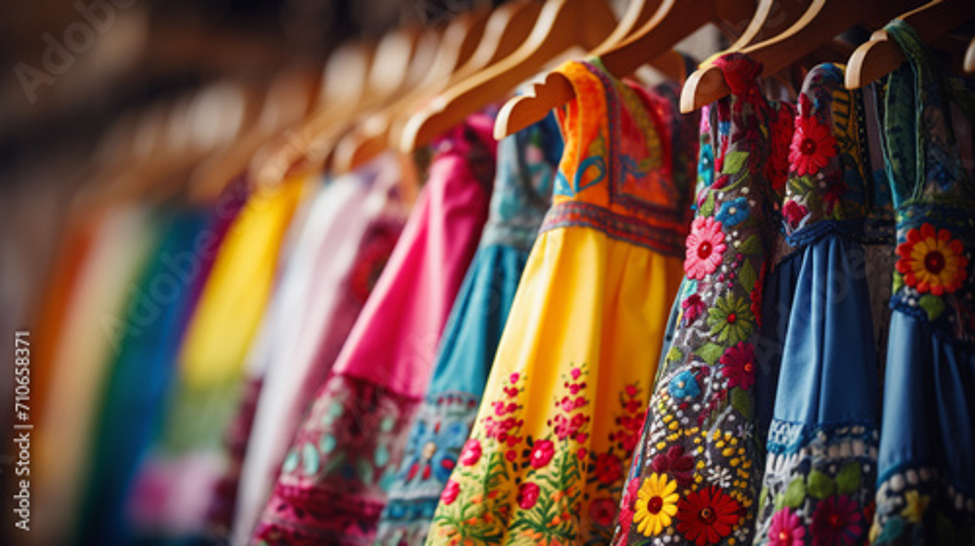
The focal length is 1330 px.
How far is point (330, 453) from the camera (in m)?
1.929
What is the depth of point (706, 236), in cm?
158.7
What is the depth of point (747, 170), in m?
1.589
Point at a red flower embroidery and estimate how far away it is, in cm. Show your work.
Pixel: (933, 260)
Opposite edges: (907, 240), (960, 285)
Span in pixels = √((960 - 907)² + (285 - 240)²) = 70 px
Physical span ≈ 7.5 cm
Depth = focal length · physical span / span in pixels = 1330 · 7.5 / 70 = 142.5 cm
